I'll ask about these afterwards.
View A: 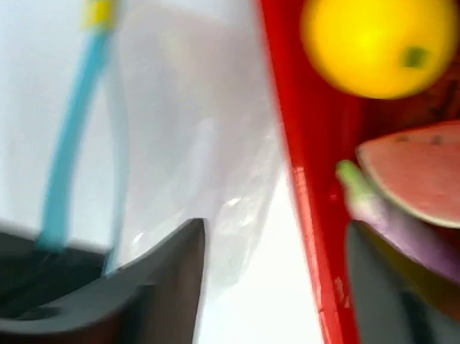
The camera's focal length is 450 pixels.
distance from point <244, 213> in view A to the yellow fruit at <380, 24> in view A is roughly 20 centimetres
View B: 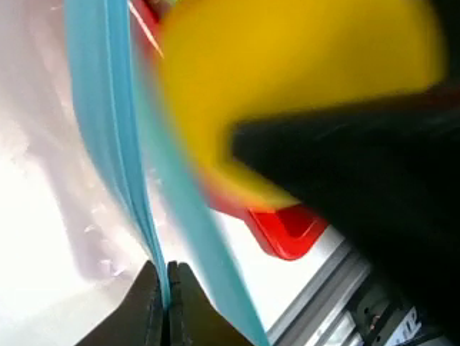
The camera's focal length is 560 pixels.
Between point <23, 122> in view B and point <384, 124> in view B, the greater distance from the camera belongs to point <23, 122> in view B.
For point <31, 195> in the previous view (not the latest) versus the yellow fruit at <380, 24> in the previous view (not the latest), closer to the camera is the yellow fruit at <380, 24> in the previous view (not the latest).
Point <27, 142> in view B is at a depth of 28 centimetres.
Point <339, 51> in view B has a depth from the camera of 15 centimetres.
